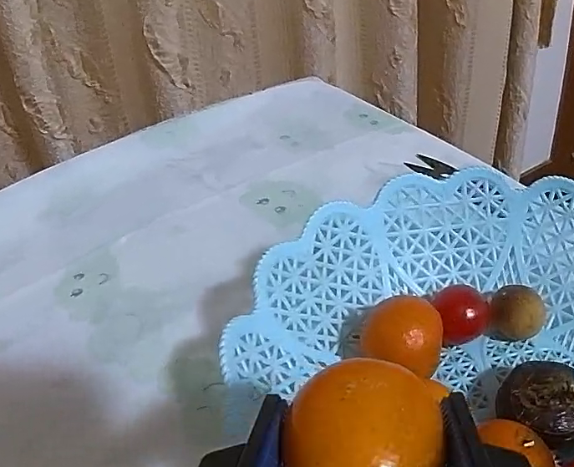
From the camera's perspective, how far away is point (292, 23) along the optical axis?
2.277 ft

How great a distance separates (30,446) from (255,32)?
2.116ft

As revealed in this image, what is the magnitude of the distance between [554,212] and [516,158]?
2.723 feet

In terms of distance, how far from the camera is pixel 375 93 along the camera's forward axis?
2.665ft

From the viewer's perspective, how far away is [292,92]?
0.48 m

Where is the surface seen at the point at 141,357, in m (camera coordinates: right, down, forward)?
(-0.076, 0.061, 0.251)

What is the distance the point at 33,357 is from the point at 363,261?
0.19 meters

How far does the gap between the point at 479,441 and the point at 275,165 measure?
0.998 ft

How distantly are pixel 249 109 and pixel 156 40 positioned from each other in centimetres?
18.8

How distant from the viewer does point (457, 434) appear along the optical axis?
0.307 feet

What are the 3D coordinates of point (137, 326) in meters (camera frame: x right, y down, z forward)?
(-0.082, 0.048, 0.268)

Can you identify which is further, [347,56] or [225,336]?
[347,56]

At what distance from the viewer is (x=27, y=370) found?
251 millimetres

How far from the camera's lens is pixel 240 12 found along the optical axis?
0.69 meters

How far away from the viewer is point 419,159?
366 millimetres

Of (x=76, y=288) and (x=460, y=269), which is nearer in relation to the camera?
(x=460, y=269)

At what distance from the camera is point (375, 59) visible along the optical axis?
2.543 ft

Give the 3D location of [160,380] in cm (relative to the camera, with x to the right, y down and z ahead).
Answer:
(-6.3, 6.9, 23.7)

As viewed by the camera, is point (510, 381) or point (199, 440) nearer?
point (510, 381)

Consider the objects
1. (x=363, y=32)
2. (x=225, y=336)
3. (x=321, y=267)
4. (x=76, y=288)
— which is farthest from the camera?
(x=363, y=32)

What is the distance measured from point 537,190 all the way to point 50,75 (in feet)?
1.61

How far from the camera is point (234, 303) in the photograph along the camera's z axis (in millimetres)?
272

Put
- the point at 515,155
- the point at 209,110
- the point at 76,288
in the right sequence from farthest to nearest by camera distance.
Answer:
1. the point at 515,155
2. the point at 209,110
3. the point at 76,288
